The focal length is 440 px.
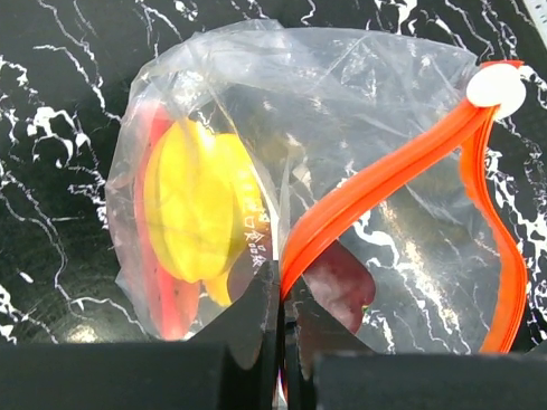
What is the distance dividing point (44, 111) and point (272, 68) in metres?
0.177

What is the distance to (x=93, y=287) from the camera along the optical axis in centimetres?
32.6

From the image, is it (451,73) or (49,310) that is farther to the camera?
(451,73)

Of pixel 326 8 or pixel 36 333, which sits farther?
pixel 326 8

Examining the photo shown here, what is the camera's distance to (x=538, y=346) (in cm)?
40.1

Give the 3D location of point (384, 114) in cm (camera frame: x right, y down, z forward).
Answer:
(9.6, -7.8, 37.8)

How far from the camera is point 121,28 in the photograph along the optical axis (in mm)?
343

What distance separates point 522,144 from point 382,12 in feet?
0.602

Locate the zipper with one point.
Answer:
(388, 173)

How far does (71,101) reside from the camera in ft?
1.091

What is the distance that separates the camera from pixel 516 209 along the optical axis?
0.404 meters

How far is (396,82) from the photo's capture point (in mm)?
386

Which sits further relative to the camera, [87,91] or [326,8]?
[326,8]

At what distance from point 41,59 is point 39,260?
5.86 inches

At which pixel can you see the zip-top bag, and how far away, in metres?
(377, 84), 0.382 metres

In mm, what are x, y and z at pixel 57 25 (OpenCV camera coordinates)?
(-161, -134, 334)

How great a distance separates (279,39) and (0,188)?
0.241 meters

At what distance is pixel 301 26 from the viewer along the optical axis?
1.223 feet

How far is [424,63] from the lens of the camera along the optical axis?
0.391m
